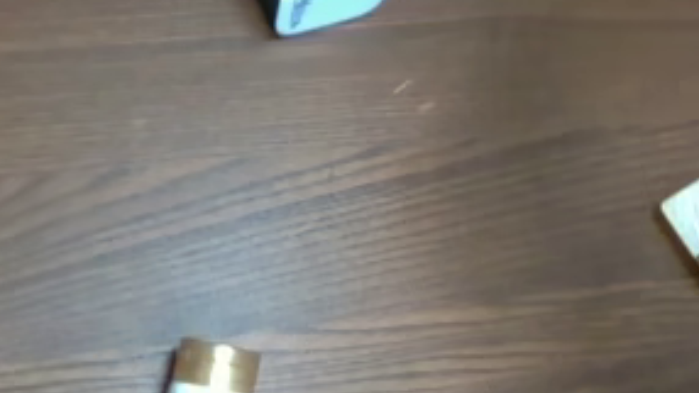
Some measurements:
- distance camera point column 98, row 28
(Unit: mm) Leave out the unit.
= 543
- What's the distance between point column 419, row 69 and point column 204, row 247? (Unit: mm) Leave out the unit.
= 215
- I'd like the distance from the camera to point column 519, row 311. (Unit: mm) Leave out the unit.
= 564
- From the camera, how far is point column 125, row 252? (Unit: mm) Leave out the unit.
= 498
